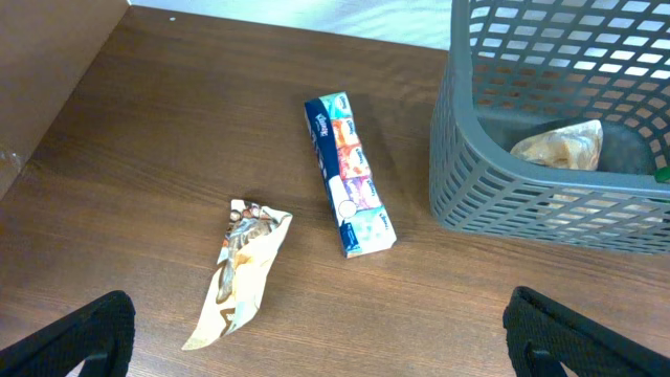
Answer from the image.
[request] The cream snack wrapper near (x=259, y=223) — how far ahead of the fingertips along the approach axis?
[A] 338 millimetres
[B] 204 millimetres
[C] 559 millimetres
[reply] A
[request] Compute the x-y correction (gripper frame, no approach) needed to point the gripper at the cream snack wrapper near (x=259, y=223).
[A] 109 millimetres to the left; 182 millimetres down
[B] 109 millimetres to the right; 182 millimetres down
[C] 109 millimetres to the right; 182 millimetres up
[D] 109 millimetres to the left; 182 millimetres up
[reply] A
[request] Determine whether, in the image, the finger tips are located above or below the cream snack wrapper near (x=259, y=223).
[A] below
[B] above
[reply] A
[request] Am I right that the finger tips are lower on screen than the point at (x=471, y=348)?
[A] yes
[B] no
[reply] B
